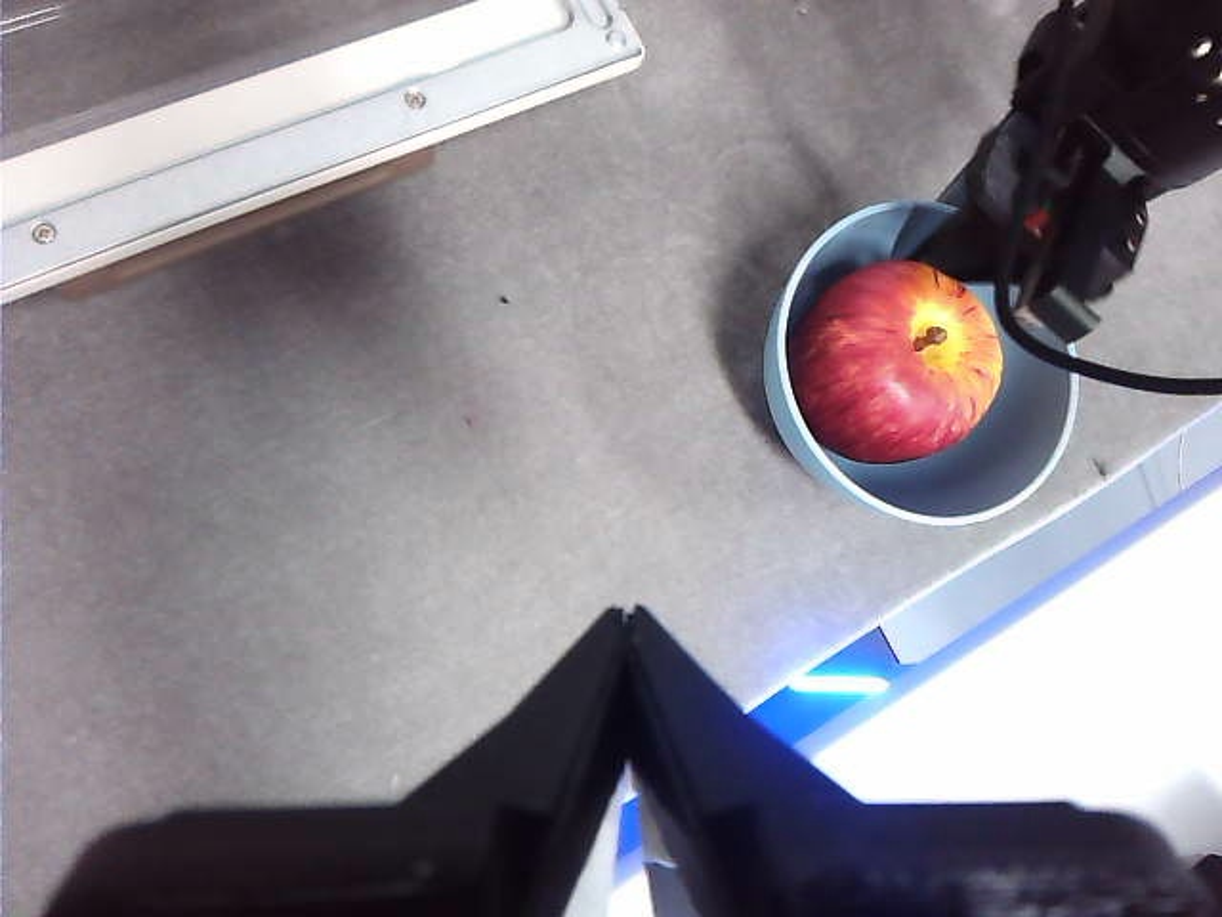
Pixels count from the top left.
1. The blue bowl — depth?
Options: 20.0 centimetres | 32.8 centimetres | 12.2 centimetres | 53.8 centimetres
32.8 centimetres
